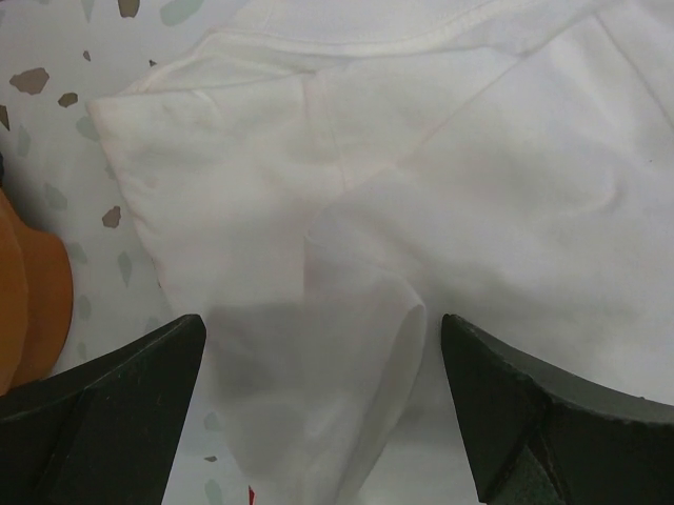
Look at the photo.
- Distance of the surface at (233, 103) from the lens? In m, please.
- about 0.168 m
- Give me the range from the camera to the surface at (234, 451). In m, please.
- about 0.171 m
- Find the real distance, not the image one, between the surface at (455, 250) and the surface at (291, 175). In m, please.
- about 0.071 m
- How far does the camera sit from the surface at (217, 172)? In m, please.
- about 0.170 m
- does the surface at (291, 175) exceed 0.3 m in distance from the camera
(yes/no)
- no
